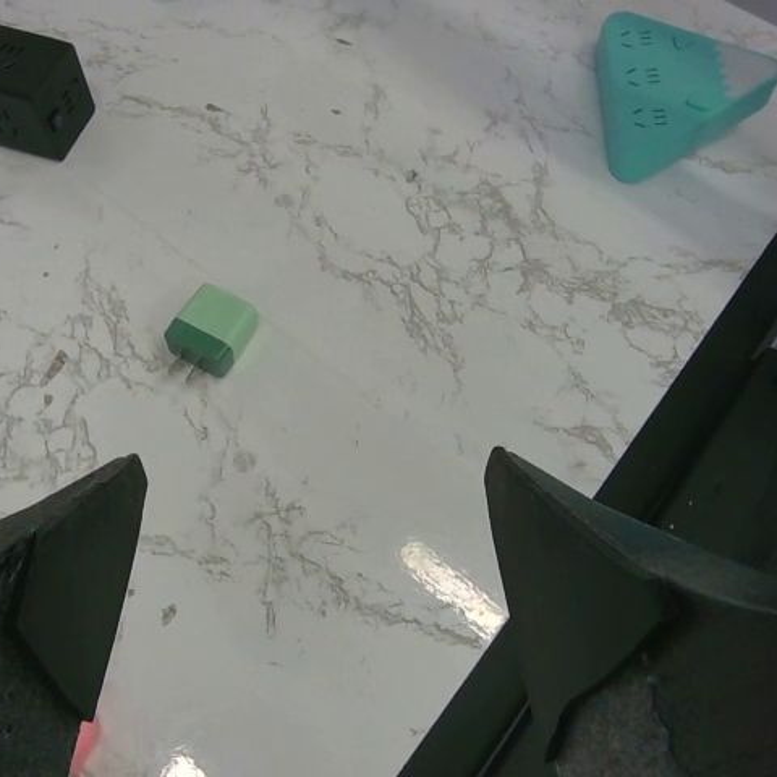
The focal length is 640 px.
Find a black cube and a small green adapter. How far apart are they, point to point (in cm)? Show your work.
Black cube: at (21, 81), depth ≈ 41.3 cm
Small green adapter: at (211, 331), depth ≈ 37.7 cm
Gap in the image plane ≈ 21.3 cm
Depth gap = 41.3 - 37.7 = 3.6 cm
Straight-line distance = √(gap in the image plane² + depth gap²) = √(21.3² + 3.6²) = 21.6 cm
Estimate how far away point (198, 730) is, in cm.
31.5
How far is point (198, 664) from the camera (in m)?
0.328
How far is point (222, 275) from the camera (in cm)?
42.5
